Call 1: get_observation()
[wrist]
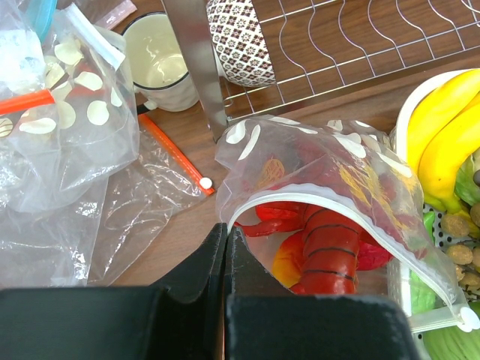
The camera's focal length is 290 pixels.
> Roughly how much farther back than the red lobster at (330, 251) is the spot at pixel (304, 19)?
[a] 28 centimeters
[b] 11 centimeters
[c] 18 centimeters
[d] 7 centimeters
[c] 18 centimeters
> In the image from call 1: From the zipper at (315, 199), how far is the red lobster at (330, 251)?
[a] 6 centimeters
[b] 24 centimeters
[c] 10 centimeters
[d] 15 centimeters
[a] 6 centimeters
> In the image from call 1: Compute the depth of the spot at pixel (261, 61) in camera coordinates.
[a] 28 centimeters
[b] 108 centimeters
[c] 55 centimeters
[a] 28 centimeters
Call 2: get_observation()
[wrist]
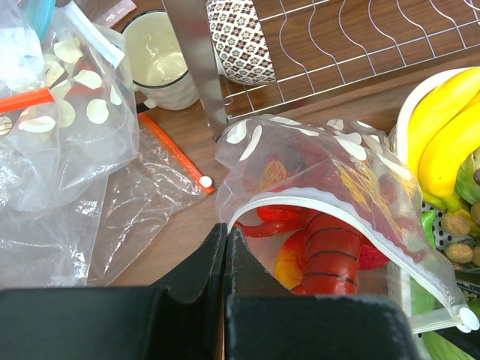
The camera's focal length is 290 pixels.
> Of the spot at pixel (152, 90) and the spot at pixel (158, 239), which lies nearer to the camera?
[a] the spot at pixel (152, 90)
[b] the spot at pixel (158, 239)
[a] the spot at pixel (152, 90)
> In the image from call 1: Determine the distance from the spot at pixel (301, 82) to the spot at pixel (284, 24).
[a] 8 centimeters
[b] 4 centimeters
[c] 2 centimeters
[a] 8 centimeters
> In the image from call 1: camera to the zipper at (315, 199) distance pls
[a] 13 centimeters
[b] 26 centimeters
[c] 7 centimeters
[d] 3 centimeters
[a] 13 centimeters
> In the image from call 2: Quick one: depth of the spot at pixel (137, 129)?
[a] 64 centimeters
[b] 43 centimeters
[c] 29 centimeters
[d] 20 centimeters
[c] 29 centimeters
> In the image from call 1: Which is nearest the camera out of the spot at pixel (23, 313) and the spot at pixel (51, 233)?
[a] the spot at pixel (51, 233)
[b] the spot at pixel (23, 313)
[b] the spot at pixel (23, 313)
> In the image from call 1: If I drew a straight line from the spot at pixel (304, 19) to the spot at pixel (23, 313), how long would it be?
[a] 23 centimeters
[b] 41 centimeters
[b] 41 centimeters
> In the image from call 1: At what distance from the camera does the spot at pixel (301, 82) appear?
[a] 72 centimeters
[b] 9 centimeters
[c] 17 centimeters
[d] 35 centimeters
[d] 35 centimeters
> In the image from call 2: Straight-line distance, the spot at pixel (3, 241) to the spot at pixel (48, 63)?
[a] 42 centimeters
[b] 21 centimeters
[b] 21 centimeters
